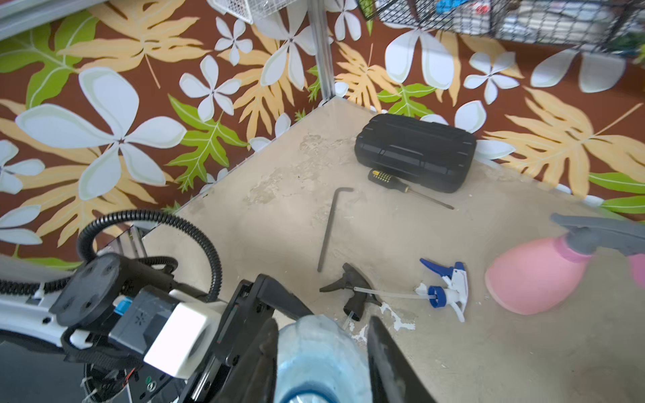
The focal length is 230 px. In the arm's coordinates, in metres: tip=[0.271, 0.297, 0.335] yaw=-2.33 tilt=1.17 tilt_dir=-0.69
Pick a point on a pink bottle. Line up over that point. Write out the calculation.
Pink bottle: pixel (534, 276)
Going straight down, the gripper lands at: (359, 383)
Gap right in the image ≈ 0.243 m
Gap up in the image ≈ 0.100 m
Image right, in the arm's axes = (cos(yaw), sin(yaw)) = (cos(-2.33), sin(-2.33)) = (-0.688, -0.725)
Image up, in the arm's axes = (-sin(yaw), cos(yaw)) = (0.725, -0.688)
Move = gap right * image right + gap up * image up = 0.243 * (-0.688, -0.725) + 0.100 * (0.725, -0.688) = (-0.095, -0.245) m
Target = tip + move = (0.271, 0.297) + (-0.095, -0.245) = (0.176, 0.052) m
Distance to move = sqrt((-0.095)^2 + (-0.245)^2) = 0.263 m
Lined up already (within 0.02 m)? 0.263 >= 0.02, so no
